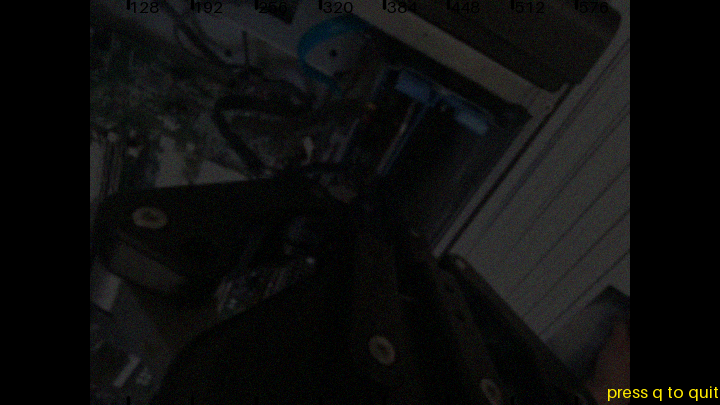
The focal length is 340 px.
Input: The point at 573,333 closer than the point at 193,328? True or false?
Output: False.
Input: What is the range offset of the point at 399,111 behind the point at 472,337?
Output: 3.4 inches.
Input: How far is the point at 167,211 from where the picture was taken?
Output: 3.0 inches.
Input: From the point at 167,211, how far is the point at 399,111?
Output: 4.7 inches.
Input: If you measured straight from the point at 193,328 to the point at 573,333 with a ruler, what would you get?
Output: 28.9 inches.
